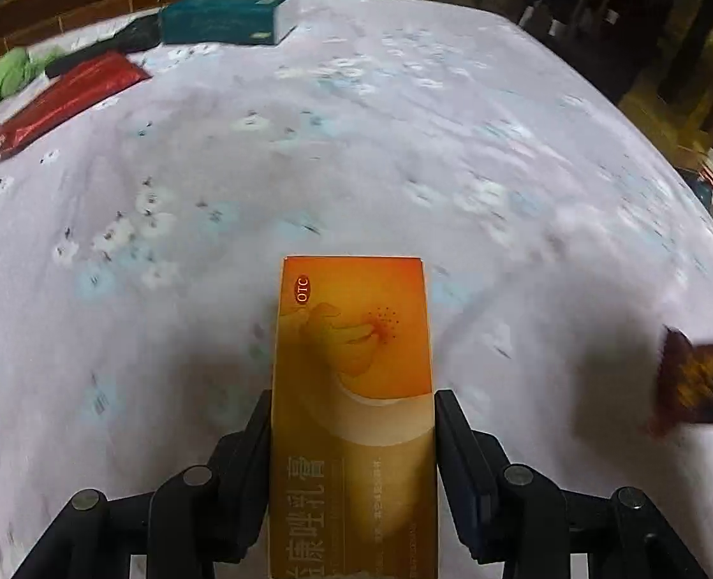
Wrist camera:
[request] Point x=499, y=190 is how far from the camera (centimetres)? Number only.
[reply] 26.2
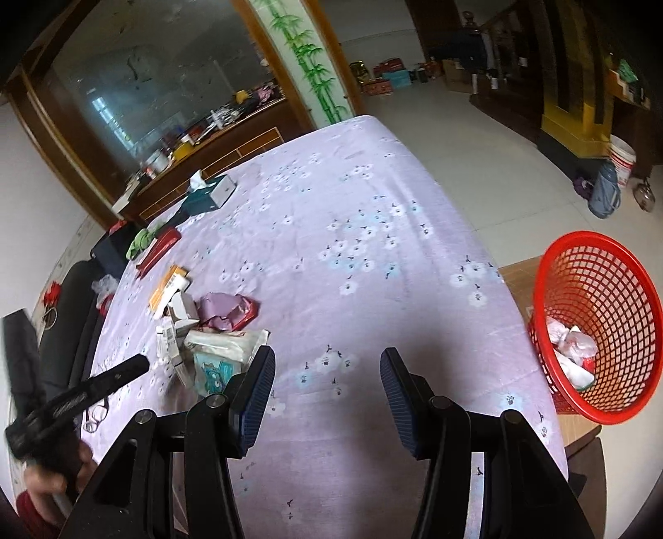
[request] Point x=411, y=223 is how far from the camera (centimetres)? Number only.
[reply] 31.1
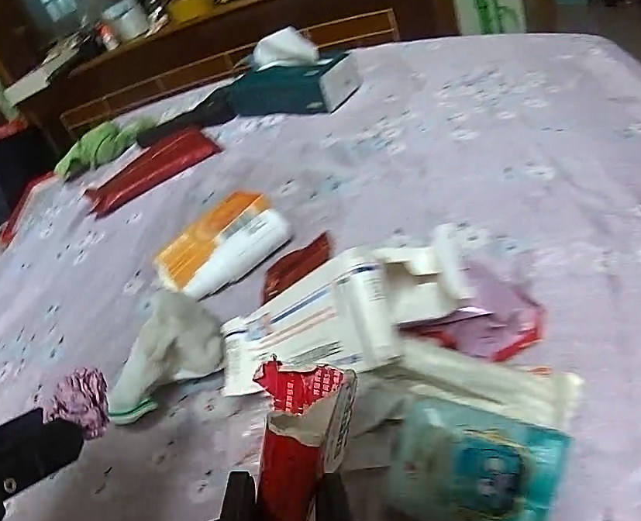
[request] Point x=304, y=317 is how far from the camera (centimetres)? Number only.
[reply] 23.2
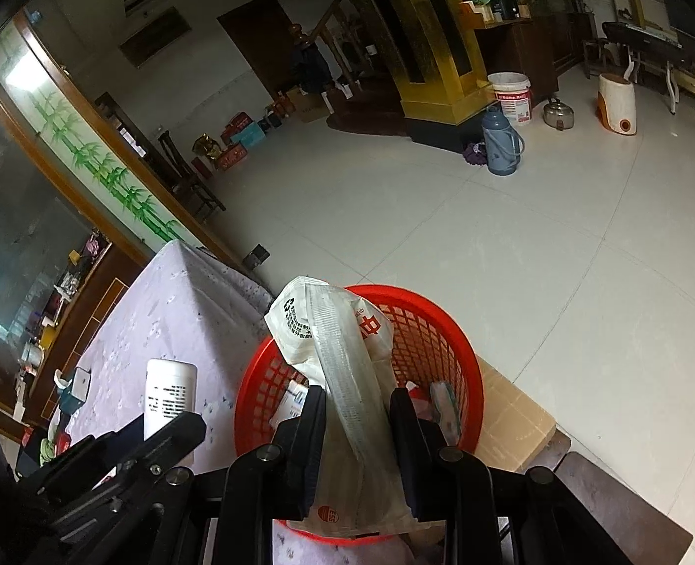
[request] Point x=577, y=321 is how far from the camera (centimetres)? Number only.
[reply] 84.1
